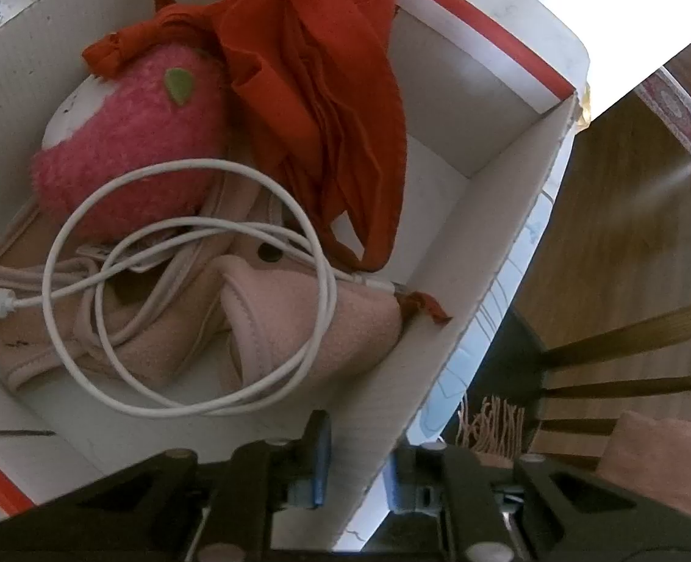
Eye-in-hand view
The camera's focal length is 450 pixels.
Q: Estimate the distance between the camera and the spot at pixel <108, 491>.
A: about 6.6 cm
Q: For this image, determine the depth of the spot at pixel <159, 83>.
A: about 17.3 cm
Q: Which one is less deep in the scene, the spot at pixel <568, 328> or the spot at pixel <533, 388>?
A: the spot at pixel <533, 388>
Q: Please tell me the depth of the spot at pixel <152, 321> as seen from the camera.
A: about 19.4 cm
Q: What depth does the camera see the spot at pixel <643, 256> at?
A: about 141.7 cm
Q: Can you tell how far the spot at pixel <467, 99> is from the camera?
A: about 23.3 cm
